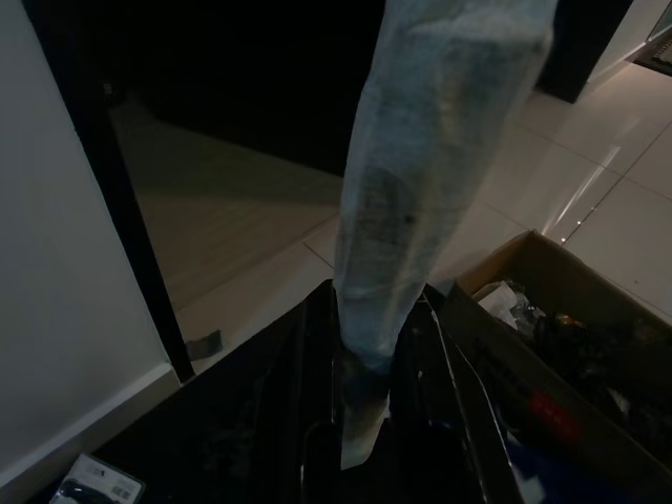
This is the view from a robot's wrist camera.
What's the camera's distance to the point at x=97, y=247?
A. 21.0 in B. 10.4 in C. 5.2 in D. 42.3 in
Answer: A.
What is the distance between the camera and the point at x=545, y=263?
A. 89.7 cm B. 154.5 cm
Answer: A.
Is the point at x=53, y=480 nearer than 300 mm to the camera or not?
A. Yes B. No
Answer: B.
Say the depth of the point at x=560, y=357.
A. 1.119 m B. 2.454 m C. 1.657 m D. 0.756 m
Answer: D.
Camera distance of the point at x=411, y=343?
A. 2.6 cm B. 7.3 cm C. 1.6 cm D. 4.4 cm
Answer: B.
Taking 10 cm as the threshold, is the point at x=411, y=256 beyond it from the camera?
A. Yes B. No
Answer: B.
